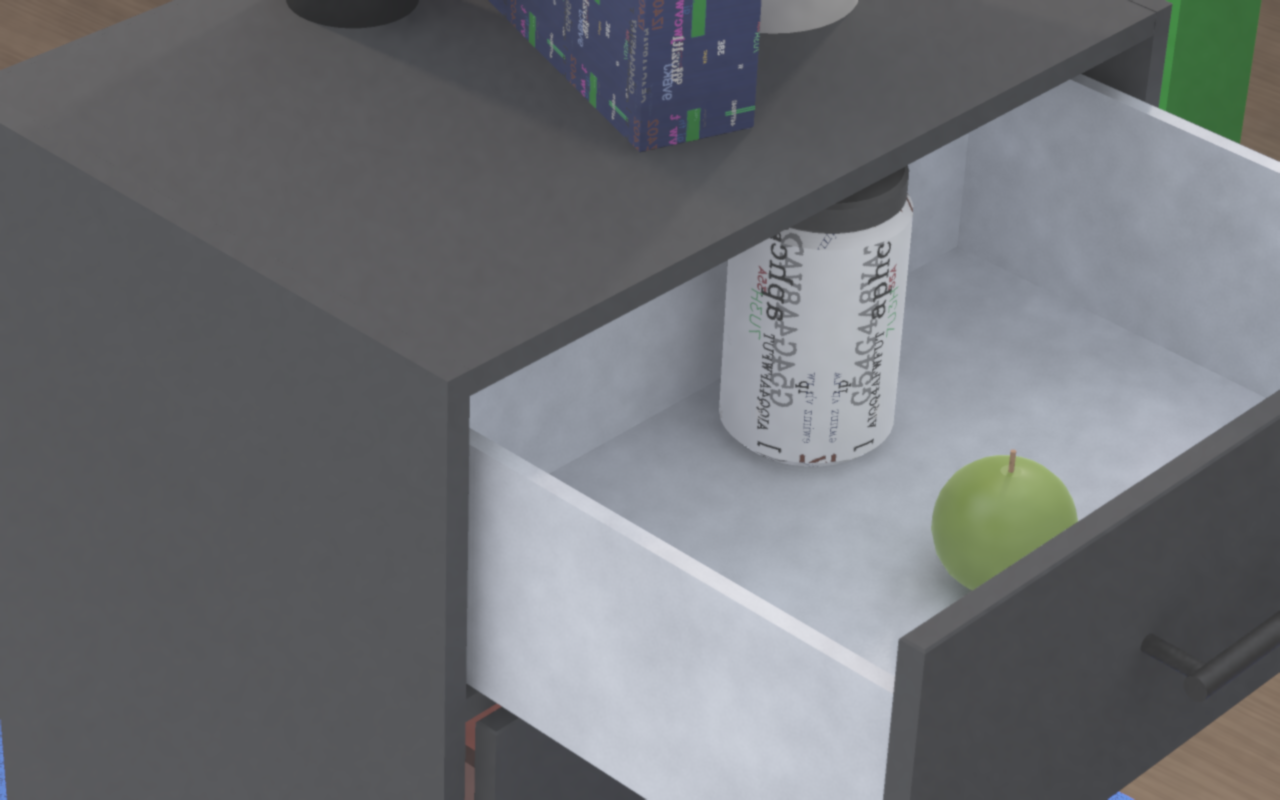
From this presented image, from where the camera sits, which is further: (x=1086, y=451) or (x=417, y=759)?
(x=1086, y=451)

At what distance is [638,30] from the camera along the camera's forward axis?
4.771 feet

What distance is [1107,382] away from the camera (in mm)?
1634

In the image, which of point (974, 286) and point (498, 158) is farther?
point (974, 286)

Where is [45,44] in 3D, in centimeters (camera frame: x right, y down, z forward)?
(-73.0, -43.7, 435.5)

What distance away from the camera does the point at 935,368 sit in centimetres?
163.8

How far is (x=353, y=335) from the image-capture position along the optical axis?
136.2cm

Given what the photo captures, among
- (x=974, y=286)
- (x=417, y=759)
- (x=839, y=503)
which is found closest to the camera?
(x=417, y=759)

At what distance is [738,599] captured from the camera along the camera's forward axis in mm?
1294

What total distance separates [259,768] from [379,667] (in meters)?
0.12

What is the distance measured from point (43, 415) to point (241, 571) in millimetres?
131

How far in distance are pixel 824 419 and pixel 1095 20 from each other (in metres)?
0.22

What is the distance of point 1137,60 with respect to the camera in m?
1.62

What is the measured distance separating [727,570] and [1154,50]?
12.86 inches

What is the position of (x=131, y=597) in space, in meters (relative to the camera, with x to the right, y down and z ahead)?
(-0.223, 0.087, 1.557)

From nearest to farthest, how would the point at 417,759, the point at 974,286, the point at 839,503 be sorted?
1. the point at 417,759
2. the point at 839,503
3. the point at 974,286

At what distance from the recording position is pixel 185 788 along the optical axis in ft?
5.21

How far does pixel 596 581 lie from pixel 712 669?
6.1cm

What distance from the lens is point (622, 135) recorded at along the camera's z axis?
1.49m

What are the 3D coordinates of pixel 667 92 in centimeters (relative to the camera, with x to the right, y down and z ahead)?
(1.1, -12.8, 147.1)

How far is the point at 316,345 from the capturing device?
1.38 m

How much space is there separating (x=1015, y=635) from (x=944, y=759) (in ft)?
0.17
